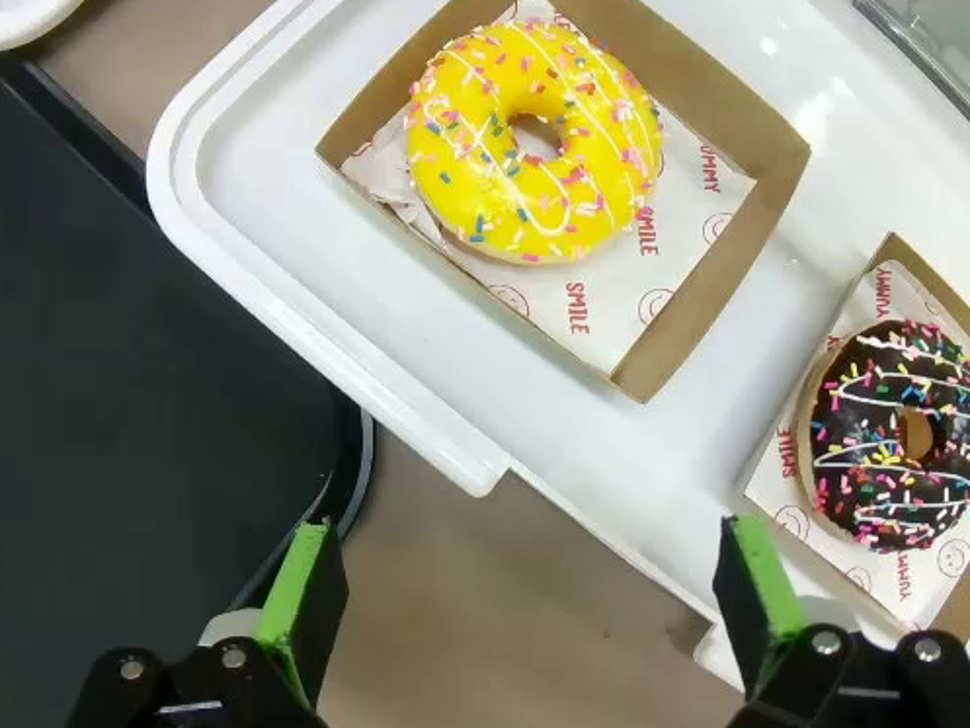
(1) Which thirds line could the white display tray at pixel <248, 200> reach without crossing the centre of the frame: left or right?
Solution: left
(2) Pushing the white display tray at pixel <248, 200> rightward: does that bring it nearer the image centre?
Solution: yes
